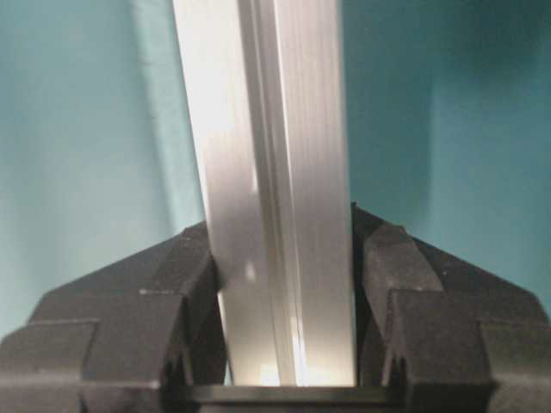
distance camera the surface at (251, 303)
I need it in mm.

Around 121 mm.

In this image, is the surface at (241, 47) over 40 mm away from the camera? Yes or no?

Yes.

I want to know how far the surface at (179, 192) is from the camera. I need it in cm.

Around 24.2 cm.

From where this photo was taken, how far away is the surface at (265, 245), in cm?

Around 11.6 cm.

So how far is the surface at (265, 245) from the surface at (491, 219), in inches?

Around 6.3 in.

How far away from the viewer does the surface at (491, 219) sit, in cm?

Around 24.3 cm.

